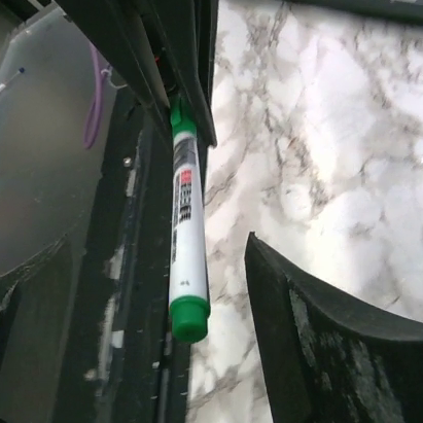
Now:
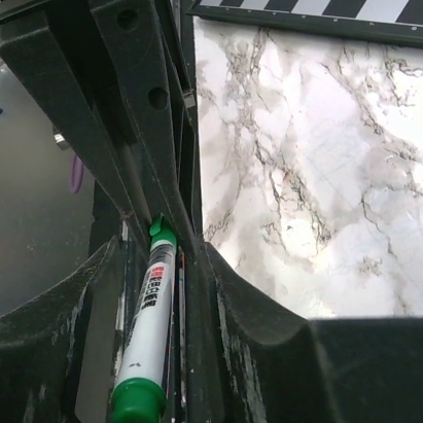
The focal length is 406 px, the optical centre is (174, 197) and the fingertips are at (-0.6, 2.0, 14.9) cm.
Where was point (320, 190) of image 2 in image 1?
[322, 158]
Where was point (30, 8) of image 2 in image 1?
out of view
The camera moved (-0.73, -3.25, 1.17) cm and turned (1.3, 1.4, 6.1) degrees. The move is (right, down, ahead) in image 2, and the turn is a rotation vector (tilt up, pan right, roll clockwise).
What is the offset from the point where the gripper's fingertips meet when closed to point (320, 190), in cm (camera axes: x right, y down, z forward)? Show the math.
Same point in image 1: (322, 158)
Lens distortion: small
Without the rotation = (322, 158) rotated by (-1.3, -1.4, -6.1) degrees = (306, 153)
Disparity in y = 153 - 190 = -37 px
Pixels from centre = 153 - 197 = -44 px
Depth = (focal length · move down - pixels from centre · move ahead) / disparity = (406 · (-3.25) - (-44) · 1.17) / (-37) = (-1319.5 - (-51.48)) / (-37) = -1268.02 / (-37) = 34.3 cm
Right of the camera = (x - centre x) · depth / focal length = (320 - 174) · 34.3 / 406 = 12.3 cm
Down from the camera = (y - centre y) · depth / focal length = (190 - 197) · 34.3 / 406 = -0.6 cm
Offset = (right, down, depth) - fingertips = (12.3, -0.6, 34.3) - (-0.6, 2.0, 14.9) = (12.9, -2.6, 19.4) cm
Is that point where the fingertips would close? no
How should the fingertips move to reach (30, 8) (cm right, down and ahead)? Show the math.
Same point in image 1: out of view, so can't triangulate
Depth ≈ 14.2 cm
Right of the camera = (x - centre x) · depth / focal length = (30 - 174) · 14.2 / 406 = -5.0 cm
Down from the camera = (y - centre y) · depth / focal length = (8 - 197) · 14.2 / 406 = -6.6 cm
Offset = (right, down, depth) - fingertips = (-5.0, -6.6, 14.2) - (-0.6, 2.0, 14.9) = (-4.4, -8.6, -0.7) cm
Is that point where the fingertips would close? no
